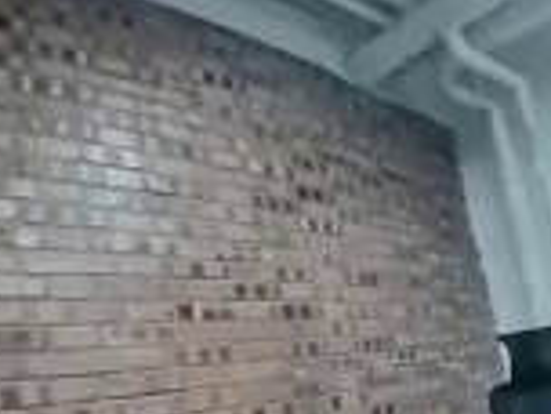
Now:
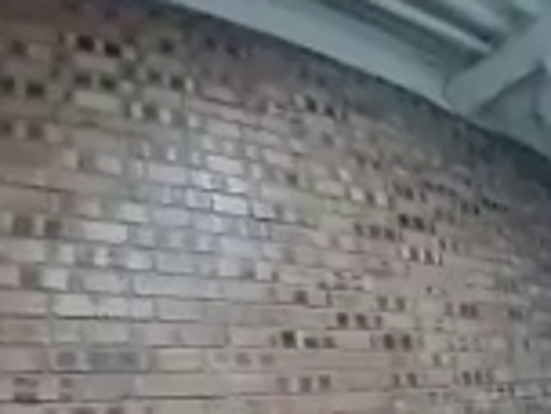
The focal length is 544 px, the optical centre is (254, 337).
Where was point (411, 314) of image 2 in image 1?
[310, 283]
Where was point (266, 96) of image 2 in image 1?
[161, 68]
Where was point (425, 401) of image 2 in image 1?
[327, 368]
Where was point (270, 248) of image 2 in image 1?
[165, 222]
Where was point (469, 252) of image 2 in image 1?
[369, 222]
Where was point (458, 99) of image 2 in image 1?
[359, 72]
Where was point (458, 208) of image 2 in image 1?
[358, 179]
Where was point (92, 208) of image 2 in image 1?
out of view
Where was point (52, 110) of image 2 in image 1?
out of view
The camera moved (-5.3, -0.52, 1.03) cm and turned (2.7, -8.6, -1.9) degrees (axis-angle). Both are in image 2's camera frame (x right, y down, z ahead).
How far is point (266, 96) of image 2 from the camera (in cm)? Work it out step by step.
In image 1: (161, 68)
Lens distortion: too large to triangulate
Estimated depth ≈ 159.1 cm
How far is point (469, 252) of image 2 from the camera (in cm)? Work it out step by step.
In image 1: (369, 222)
Lens distortion: too large to triangulate
Estimated depth ≈ 196.5 cm
